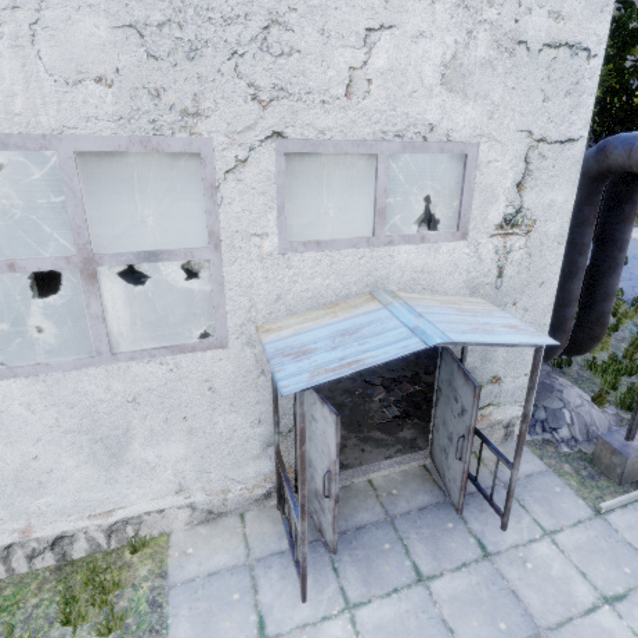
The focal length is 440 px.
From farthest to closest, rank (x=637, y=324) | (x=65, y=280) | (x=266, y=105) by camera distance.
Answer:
(x=65, y=280) → (x=637, y=324) → (x=266, y=105)

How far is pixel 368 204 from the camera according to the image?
44.6ft

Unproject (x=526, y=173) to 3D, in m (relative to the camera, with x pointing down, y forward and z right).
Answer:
(-2.06, 5.88, 2.94)

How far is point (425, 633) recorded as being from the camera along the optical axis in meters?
5.23

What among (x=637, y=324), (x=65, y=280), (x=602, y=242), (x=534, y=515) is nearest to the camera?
(x=534, y=515)

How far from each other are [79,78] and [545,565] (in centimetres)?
775

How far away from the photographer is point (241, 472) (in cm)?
652

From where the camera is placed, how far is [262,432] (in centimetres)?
634

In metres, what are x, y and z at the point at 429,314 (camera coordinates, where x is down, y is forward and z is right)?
(-0.06, 5.27, 1.35)

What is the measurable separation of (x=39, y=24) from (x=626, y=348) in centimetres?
1251

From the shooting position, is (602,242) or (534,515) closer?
(534,515)

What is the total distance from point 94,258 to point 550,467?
7502 millimetres

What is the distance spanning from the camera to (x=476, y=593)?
560cm

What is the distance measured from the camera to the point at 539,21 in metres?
5.04

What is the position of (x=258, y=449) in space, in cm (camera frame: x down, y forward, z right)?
(179, 644, -82)

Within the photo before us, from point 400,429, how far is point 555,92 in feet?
19.7

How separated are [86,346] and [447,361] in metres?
8.87

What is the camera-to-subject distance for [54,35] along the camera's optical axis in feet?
13.0

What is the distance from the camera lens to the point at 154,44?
4.16 metres

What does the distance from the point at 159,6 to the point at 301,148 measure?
184 cm

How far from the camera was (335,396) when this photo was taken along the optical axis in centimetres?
924

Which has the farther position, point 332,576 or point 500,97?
point 332,576

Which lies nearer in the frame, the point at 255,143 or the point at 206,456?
the point at 255,143
